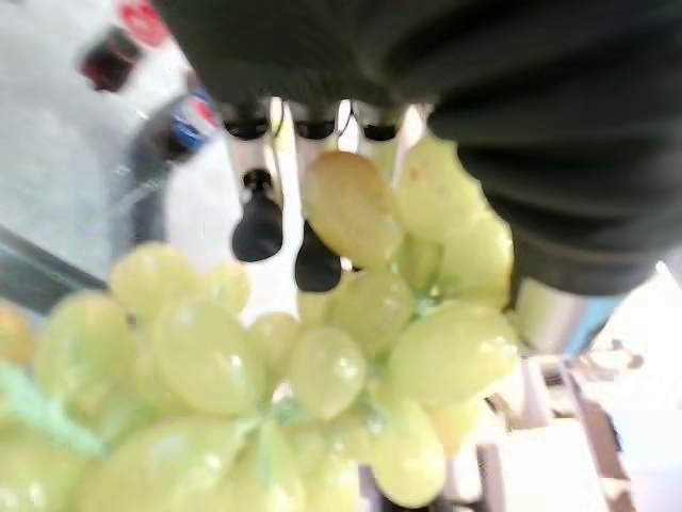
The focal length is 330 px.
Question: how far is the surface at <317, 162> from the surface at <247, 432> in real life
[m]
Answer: 0.080

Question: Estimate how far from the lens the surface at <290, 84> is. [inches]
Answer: 3.0

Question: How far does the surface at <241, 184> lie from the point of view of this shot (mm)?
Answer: 119

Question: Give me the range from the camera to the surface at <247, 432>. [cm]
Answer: 9.1

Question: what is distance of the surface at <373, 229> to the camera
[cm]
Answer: 9.7

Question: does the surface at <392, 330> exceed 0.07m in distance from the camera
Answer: Yes.

